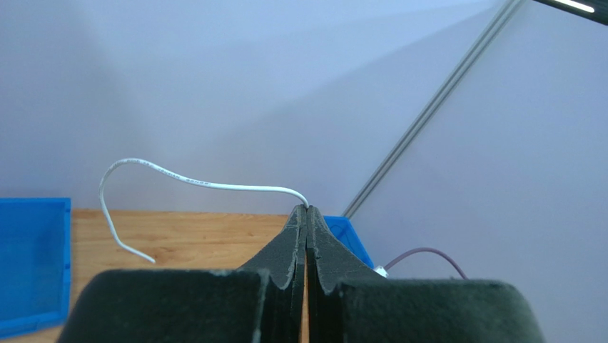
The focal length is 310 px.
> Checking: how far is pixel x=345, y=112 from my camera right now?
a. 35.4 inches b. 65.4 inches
a
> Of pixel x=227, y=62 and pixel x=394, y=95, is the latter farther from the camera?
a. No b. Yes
b
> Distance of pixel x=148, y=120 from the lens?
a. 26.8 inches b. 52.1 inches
a
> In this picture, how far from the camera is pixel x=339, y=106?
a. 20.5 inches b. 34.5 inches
b
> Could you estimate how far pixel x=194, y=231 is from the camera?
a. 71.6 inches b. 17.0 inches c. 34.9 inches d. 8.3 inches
c
